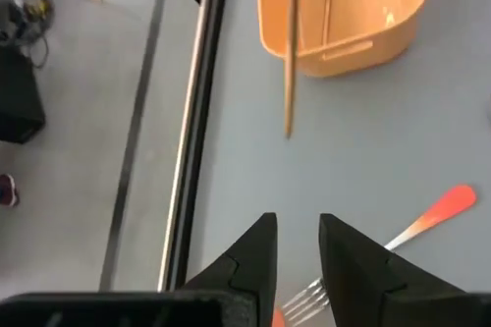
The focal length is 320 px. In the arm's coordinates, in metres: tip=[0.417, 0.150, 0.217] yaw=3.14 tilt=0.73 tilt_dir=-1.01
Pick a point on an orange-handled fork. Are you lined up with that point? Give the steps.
Orange-handled fork: at (433, 216)
Going straight down, the gripper lands at: (381, 241)
Gap right in the image ≈ 0.047 m
Gap up in the image ≈ 0.021 m
Image right, in the arm's axes = (cos(yaw), sin(yaw)) = (cos(3.14), sin(3.14)) = (-1.000, 0.002)
Image up, in the arm's axes = (-sin(yaw), cos(yaw)) = (-0.002, -1.000)
Move = gap right × image right + gap up × image up = 0.047 × (-1.000, 0.002) + 0.021 × (-0.002, -1.000) = (-0.047, -0.021) m
Target = tip + move = (0.417, 0.150) + (-0.047, -0.021) = (0.370, 0.129) m
Distance to move = √((-0.047)² + (-0.021)²) = 0.051 m
Lined up (within 0.02 m)? 0.051 ≥ 0.02, so no
